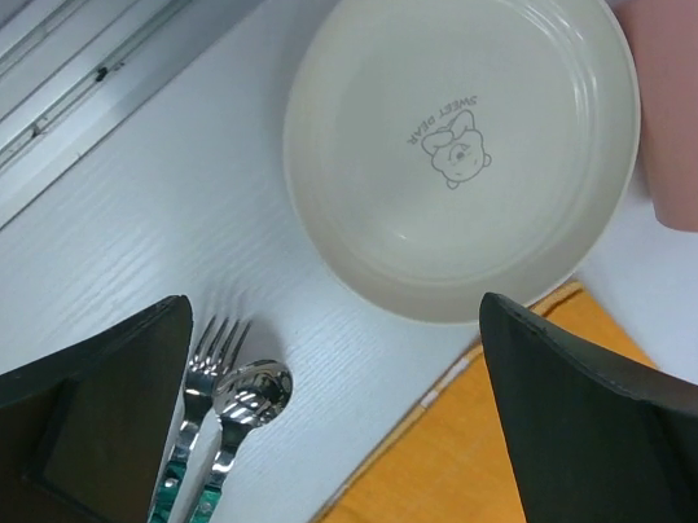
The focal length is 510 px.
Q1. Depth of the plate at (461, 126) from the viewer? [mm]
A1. I'd estimate 286 mm.

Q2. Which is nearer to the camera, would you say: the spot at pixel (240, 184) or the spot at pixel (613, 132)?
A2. The spot at pixel (240, 184) sits closer.

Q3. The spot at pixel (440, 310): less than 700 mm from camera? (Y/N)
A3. Y.

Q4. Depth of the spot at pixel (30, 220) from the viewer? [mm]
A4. It's 247 mm away.

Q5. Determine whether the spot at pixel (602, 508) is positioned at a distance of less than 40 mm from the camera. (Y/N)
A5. N.

